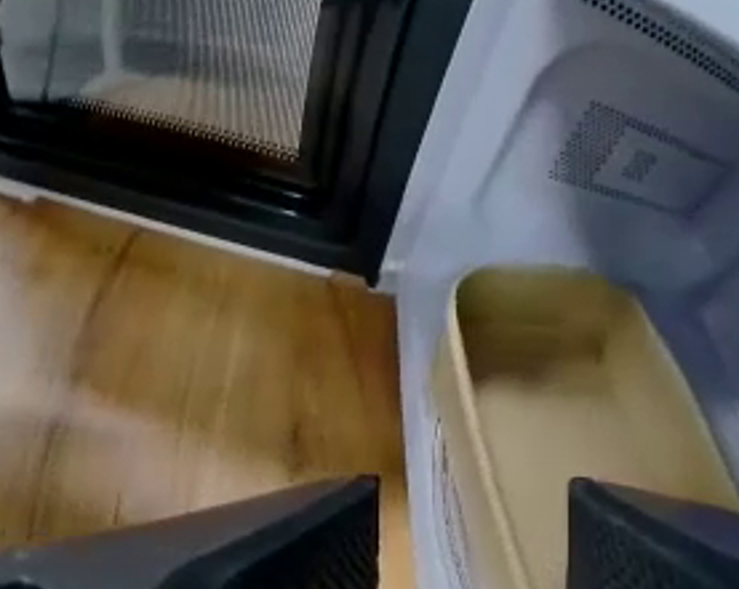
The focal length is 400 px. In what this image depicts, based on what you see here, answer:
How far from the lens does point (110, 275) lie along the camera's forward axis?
256 millimetres

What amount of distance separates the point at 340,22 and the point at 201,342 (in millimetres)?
185

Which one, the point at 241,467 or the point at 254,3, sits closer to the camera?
the point at 254,3

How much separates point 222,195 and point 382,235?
0.103 meters

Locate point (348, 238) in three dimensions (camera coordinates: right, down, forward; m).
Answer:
(-0.013, -0.033, 0.243)

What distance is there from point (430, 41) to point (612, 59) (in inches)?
2.97

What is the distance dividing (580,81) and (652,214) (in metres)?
0.126

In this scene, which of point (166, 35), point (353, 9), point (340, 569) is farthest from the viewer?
point (166, 35)

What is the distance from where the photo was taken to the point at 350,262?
25.7cm

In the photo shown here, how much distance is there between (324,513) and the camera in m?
0.079

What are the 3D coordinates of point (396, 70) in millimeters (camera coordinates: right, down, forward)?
(8, -95, 160)

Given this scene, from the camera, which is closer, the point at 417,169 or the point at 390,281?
the point at 417,169

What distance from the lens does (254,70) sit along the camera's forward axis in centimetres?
19.1

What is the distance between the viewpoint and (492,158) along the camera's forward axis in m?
0.170

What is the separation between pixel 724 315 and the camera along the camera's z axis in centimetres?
21.9

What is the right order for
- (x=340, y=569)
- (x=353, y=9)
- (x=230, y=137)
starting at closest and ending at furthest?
(x=340, y=569) → (x=353, y=9) → (x=230, y=137)

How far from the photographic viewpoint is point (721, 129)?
0.155 m

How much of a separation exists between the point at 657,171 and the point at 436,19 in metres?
0.157

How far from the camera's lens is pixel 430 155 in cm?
17.8

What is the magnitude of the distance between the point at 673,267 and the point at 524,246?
130 millimetres

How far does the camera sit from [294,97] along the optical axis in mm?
197

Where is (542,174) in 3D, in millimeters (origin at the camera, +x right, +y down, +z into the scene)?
(89, -64, 193)

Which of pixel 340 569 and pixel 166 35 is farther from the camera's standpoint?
pixel 166 35
